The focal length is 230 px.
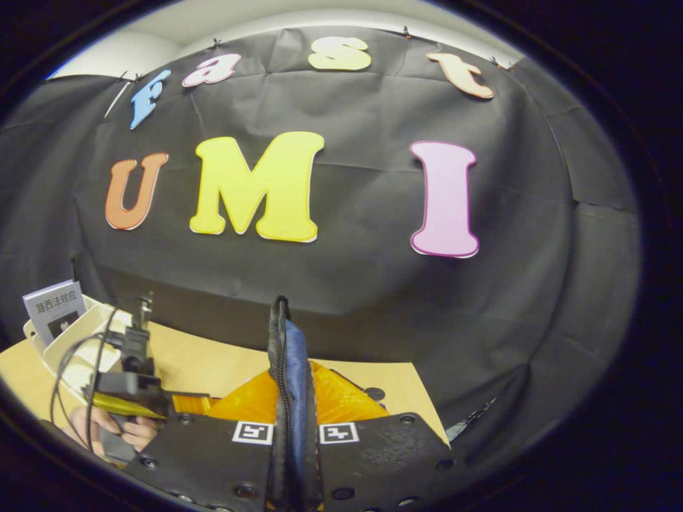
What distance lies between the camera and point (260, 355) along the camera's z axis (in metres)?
0.566

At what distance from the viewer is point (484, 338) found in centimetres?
53.3

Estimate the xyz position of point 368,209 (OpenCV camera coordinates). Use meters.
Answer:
(0.062, -0.115, 0.502)

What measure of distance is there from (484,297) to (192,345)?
2.708ft

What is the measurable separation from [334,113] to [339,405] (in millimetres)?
645

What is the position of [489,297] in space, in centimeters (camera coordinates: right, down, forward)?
(40.0, 10.7, 52.0)

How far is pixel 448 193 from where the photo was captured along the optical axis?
0.469 meters

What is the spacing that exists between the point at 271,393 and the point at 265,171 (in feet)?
1.768

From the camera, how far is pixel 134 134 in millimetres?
501

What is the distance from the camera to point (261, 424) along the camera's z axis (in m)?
0.057

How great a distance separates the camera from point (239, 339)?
22.39 inches

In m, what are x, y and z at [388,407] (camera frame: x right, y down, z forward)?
(0.131, 0.383, 0.422)

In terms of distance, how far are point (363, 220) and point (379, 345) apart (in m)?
0.367

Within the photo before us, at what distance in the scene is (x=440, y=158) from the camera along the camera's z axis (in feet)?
1.536

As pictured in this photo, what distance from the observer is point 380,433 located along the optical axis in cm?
5.6

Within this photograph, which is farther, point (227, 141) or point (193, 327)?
point (193, 327)

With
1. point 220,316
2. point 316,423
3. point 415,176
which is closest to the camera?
point 316,423

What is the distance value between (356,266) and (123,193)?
818 millimetres

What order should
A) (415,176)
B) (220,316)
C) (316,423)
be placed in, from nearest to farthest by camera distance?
(316,423), (415,176), (220,316)

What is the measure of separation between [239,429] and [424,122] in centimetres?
68.3

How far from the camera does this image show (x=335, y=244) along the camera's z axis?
0.512 metres

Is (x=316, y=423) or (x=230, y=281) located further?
(x=230, y=281)
